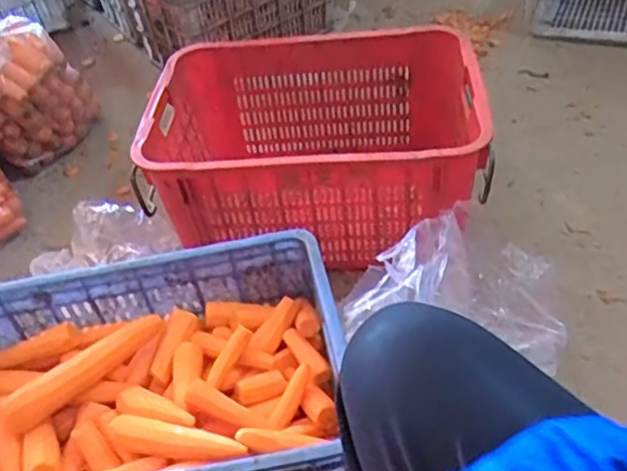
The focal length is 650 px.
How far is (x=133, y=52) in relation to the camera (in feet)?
7.46

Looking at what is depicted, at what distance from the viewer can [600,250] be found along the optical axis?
4.027 feet

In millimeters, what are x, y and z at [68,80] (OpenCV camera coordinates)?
(-633, -401, 1665)

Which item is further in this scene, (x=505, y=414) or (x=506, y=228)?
(x=506, y=228)

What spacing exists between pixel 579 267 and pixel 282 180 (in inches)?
22.59

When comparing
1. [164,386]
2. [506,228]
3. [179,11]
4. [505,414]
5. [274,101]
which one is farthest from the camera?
[179,11]

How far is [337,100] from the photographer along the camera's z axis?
151.9cm

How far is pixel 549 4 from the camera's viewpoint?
7.983 feet

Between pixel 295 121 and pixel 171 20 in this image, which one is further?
pixel 171 20

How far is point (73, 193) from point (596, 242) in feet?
3.92

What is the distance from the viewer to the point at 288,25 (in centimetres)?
212.6

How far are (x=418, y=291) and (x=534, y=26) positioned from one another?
1.82 metres

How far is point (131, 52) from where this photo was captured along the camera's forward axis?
2.27 metres

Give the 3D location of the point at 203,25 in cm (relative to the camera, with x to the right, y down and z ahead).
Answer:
(-31.8, -60.6, 186.1)

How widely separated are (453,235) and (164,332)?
469mm

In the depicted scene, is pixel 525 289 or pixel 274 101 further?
pixel 274 101

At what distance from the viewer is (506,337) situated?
3.427 feet

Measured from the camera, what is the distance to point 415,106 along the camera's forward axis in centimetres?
150.7

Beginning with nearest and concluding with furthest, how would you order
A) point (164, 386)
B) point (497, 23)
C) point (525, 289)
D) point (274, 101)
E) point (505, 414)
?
1. point (505, 414)
2. point (164, 386)
3. point (525, 289)
4. point (274, 101)
5. point (497, 23)

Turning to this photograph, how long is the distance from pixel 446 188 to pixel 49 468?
73.2 centimetres

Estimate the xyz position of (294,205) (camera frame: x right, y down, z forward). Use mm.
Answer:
(-34, -54, 1143)

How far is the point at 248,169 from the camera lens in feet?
3.58

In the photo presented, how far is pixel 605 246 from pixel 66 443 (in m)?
1.00
